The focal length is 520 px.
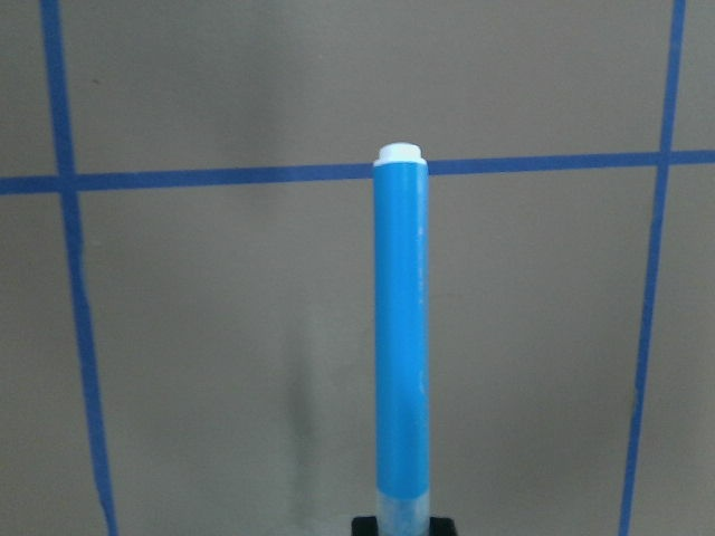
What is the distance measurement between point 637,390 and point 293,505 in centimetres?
28.4

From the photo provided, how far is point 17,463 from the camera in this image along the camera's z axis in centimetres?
32.3

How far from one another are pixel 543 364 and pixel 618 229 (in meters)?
0.11

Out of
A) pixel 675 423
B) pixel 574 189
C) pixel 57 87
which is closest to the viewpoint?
pixel 57 87

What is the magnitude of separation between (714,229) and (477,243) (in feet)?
0.65

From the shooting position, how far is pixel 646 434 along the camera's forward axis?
1.399ft

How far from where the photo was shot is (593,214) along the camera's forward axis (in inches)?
14.65

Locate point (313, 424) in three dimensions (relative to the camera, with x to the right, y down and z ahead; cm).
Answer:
(-3.1, 11.1, 36.1)

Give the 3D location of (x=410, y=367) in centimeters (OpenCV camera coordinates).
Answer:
(1.3, 2.6, 13.1)

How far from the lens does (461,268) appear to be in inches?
14.14

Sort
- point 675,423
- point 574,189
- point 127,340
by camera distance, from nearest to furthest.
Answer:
point 127,340
point 574,189
point 675,423

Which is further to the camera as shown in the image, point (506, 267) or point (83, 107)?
point (506, 267)

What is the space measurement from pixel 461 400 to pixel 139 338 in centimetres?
22.9

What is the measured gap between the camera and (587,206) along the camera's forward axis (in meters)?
0.37

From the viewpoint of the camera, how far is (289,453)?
0.36 metres

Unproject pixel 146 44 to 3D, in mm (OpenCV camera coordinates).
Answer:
(-118, -124, 288)

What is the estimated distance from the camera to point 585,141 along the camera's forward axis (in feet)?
1.18

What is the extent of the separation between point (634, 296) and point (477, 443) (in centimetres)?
16.5

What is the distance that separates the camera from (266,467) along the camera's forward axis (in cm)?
36.0

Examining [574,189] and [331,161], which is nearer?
[331,161]

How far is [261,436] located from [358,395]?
2.81 inches

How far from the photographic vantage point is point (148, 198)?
30.5 cm

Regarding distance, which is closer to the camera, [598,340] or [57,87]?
[57,87]
